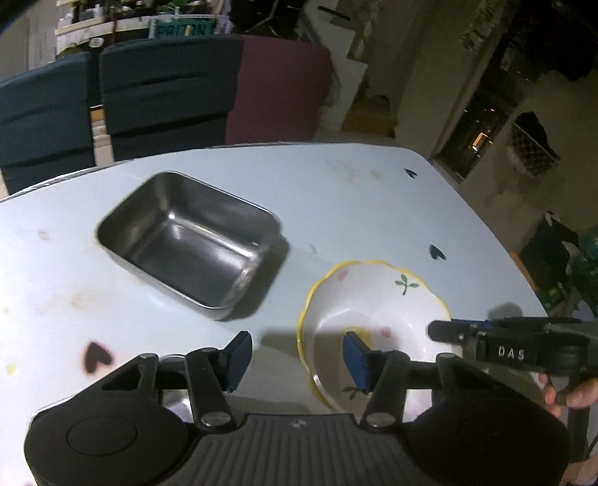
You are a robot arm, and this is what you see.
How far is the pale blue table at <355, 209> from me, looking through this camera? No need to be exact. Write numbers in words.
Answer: thirty-four centimetres
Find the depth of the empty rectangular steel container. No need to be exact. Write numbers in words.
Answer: twenty-five centimetres
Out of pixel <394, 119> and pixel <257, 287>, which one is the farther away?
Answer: pixel <394, 119>
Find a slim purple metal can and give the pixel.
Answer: slim purple metal can not visible
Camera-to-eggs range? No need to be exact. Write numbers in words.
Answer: not in view
